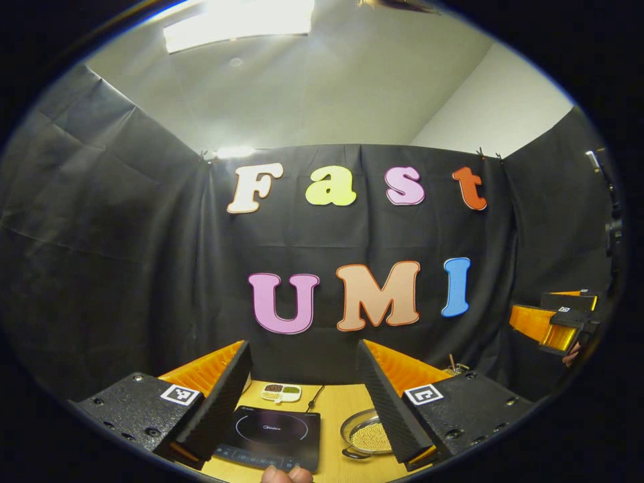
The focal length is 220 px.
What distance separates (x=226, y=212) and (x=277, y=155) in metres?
0.429

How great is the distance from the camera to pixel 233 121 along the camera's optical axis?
1700mm

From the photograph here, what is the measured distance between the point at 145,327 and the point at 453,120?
93.54 inches

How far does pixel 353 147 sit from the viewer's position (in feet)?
3.242

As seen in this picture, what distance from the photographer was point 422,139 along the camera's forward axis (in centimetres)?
181.0

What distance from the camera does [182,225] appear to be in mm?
830

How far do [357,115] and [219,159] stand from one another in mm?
1436

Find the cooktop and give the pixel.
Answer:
(272, 437)

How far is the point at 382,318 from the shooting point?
2.504 ft

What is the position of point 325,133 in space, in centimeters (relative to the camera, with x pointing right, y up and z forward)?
(5.4, 129.5, 201.3)

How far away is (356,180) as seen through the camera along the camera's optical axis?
3.004 feet

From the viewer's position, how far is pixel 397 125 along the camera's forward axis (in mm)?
1828

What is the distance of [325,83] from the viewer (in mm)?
1324

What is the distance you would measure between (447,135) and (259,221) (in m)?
1.654

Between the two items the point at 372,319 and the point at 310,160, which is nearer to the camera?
the point at 372,319

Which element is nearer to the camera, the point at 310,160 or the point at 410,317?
the point at 410,317

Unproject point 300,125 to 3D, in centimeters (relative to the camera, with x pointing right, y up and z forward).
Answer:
(-18.8, 133.6, 186.4)
